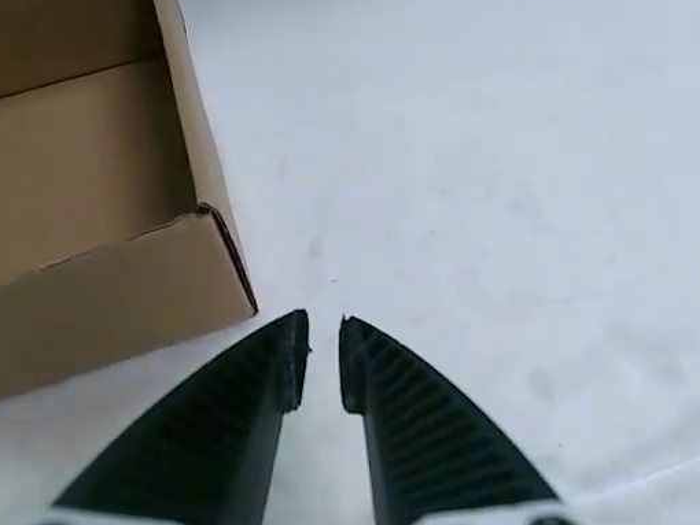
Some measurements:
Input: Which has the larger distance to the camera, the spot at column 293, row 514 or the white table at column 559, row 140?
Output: white table at column 559, row 140
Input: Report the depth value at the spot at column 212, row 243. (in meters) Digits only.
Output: 0.170
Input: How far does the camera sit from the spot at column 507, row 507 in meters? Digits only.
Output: 0.084
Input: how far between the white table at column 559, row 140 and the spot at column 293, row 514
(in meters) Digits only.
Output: 0.181
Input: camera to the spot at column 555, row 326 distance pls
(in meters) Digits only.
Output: 0.204
